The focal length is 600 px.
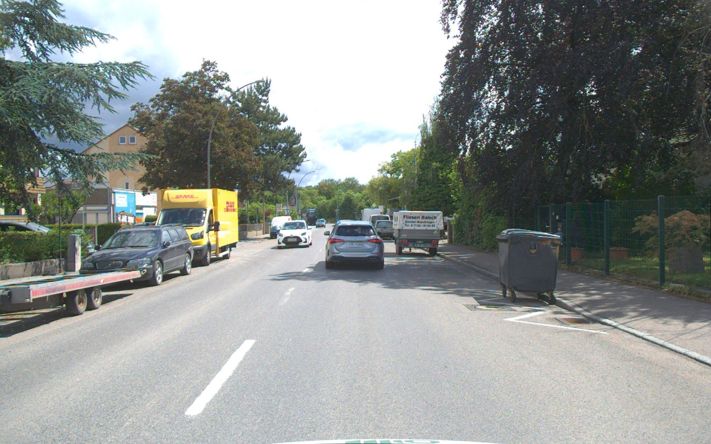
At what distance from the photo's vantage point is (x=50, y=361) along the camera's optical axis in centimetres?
681

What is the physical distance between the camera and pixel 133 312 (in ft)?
34.1

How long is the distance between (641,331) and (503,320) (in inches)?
75.6

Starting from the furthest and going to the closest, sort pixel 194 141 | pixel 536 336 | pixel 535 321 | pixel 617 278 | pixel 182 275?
pixel 194 141 → pixel 182 275 → pixel 617 278 → pixel 535 321 → pixel 536 336

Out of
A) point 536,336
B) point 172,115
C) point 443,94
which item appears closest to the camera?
point 536,336

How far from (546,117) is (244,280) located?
10.9 meters

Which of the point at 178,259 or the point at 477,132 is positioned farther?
the point at 477,132

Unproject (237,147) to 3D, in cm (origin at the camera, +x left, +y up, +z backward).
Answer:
(919, 504, -4428)

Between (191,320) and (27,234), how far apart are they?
43.9 feet

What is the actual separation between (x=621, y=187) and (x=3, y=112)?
1870cm

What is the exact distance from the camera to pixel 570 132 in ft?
58.2

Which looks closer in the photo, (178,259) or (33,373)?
(33,373)

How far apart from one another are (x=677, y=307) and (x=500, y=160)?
10768 mm

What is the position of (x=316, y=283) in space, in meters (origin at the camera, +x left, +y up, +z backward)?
(1.07, -1.48, -14.34)

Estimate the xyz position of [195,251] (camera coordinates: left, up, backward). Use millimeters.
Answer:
(5151, -966, -18589)

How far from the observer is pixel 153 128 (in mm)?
40629

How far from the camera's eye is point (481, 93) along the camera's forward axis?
21.5m

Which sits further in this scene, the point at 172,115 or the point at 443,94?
the point at 172,115

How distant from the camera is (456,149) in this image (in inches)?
837

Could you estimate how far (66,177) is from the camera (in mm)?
18824

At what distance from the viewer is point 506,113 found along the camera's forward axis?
1804 cm

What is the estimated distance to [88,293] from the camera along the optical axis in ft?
34.6

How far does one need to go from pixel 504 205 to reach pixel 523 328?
12.3 meters
